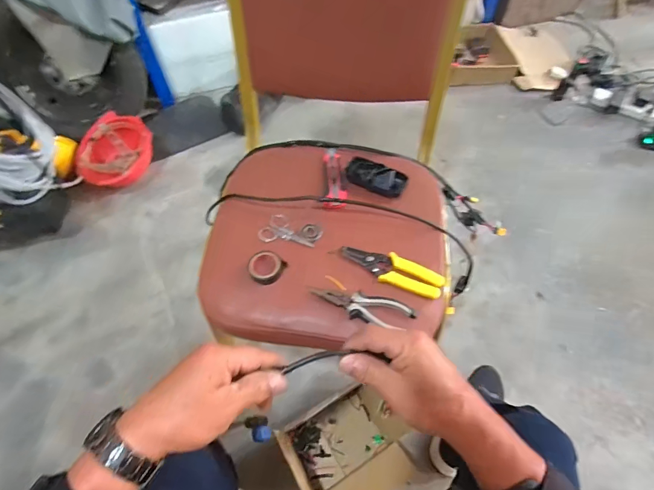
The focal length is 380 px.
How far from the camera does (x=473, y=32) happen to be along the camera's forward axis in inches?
62.11

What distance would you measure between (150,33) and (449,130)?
3.474 feet

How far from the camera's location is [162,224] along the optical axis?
113.8 centimetres

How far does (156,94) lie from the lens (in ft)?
4.516

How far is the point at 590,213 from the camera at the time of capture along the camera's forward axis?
3.436 ft

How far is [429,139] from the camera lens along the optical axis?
733 millimetres

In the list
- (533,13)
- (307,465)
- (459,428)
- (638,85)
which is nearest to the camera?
(459,428)

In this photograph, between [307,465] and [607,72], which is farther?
[607,72]

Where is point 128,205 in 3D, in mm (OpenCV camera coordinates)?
(-610, -122, 1167)

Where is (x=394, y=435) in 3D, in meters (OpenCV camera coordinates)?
(0.149, 0.424, 0.842)

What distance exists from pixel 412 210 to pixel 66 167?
1.123 metres

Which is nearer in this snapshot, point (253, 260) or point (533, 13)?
point (253, 260)

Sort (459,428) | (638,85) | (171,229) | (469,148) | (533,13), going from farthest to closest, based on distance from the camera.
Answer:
(533,13) > (638,85) > (469,148) > (171,229) > (459,428)

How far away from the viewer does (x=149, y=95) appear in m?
1.358

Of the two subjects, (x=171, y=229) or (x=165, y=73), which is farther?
(x=165, y=73)

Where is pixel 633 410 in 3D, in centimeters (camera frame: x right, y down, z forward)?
(69.1, 37.4, 85.6)

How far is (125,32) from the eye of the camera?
1132mm

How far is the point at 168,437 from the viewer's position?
0.291 meters

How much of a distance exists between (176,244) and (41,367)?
43.0cm

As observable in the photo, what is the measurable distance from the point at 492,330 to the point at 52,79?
1521mm

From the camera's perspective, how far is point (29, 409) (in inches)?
34.62

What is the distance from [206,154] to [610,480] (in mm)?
1388

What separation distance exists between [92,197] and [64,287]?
299 millimetres
